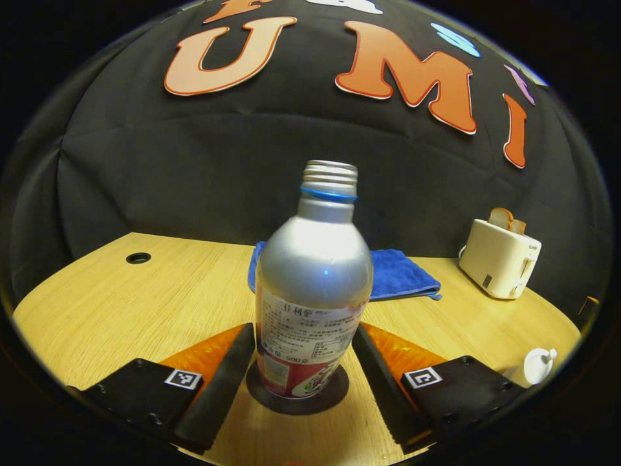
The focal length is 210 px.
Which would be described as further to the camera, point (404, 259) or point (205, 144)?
point (404, 259)

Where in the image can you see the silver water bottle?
(311, 277)

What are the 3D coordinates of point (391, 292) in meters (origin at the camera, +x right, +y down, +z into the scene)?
(0.130, 0.106, 0.298)

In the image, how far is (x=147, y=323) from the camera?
6.54 inches

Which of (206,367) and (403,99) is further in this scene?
(403,99)

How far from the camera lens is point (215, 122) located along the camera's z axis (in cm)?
31.5

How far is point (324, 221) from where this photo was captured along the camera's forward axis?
91 mm

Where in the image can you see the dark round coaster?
(334, 394)

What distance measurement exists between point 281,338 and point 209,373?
4.7 cm

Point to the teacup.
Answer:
[535,366]

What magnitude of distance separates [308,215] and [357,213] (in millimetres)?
358

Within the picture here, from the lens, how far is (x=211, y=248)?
1.335 ft

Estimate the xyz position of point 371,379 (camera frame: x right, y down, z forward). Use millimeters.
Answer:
(38, 98, 89)

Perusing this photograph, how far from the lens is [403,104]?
0.323 meters

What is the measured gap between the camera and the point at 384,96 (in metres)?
0.314

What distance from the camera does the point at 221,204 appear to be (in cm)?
39.4

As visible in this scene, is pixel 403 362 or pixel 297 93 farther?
pixel 297 93

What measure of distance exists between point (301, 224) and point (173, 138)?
41.7cm

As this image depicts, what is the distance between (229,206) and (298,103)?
10.68 inches

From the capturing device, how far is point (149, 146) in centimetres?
31.0
